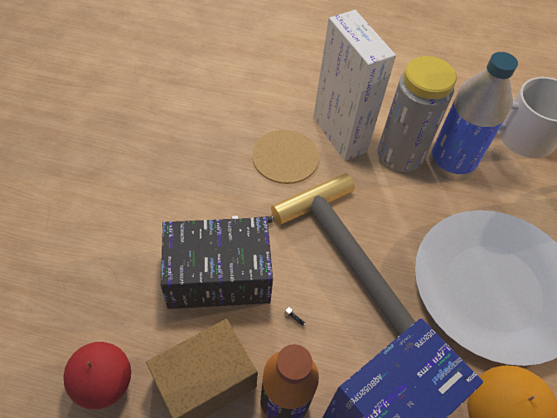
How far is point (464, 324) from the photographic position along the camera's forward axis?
2.053 ft

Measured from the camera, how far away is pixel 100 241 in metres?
0.668

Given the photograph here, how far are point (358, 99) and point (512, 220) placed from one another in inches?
9.81

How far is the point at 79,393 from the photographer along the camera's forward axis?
1.708ft

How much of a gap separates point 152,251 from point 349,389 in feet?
1.099

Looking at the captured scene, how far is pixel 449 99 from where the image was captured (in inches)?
25.42

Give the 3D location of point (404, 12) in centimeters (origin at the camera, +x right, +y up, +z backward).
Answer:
(21.7, 33.8, -94.4)

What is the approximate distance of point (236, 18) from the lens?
0.912 meters

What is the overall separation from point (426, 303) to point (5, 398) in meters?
0.464

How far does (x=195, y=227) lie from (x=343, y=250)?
180 millimetres

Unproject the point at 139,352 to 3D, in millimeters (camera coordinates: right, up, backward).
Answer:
(-152, -157, -596)

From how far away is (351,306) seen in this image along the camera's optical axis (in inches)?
25.21

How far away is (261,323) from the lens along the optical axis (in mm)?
622

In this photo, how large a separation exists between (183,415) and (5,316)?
0.250 m

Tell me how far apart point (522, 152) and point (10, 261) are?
2.260 feet

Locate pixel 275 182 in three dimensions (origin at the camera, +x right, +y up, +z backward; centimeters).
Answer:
(-0.4, 3.6, -73.1)

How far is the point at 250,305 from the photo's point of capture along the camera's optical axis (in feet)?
2.079

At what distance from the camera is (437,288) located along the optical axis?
64.8 centimetres
